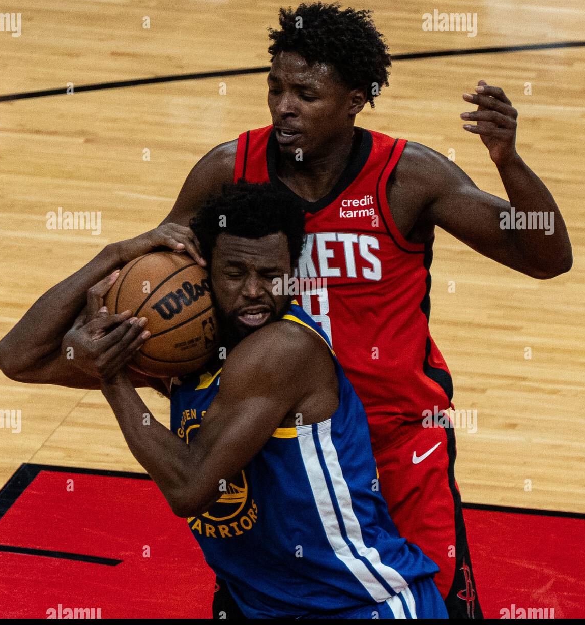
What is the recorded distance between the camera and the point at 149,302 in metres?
5.39

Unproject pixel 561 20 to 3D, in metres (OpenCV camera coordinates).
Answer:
(2.32, -2.52, 20.52)

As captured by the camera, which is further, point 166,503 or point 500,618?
point 166,503

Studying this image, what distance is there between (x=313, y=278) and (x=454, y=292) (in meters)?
6.07

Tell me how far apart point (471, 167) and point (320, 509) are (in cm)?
986

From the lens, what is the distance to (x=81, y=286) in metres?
5.86

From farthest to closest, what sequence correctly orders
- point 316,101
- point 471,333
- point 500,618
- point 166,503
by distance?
point 471,333
point 166,503
point 500,618
point 316,101

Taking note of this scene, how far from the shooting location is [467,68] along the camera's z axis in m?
18.3

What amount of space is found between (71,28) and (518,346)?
879cm

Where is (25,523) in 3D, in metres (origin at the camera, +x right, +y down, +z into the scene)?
(-0.99, 0.78, 8.82)

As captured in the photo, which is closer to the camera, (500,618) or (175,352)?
(175,352)

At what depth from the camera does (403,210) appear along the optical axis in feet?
21.2

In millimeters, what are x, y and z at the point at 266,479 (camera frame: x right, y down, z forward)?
(-57, 372, 5305)

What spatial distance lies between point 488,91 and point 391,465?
1062mm

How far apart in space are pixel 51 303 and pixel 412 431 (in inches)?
46.2

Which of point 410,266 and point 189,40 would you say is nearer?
point 410,266

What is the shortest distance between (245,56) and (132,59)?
0.91 meters

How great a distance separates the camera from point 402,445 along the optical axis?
647 cm

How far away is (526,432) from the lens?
10.2 m

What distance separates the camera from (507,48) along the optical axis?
19.2 m

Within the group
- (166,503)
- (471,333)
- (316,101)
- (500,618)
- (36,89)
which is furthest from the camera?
(36,89)

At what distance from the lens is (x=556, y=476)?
9583 mm

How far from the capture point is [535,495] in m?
9.36
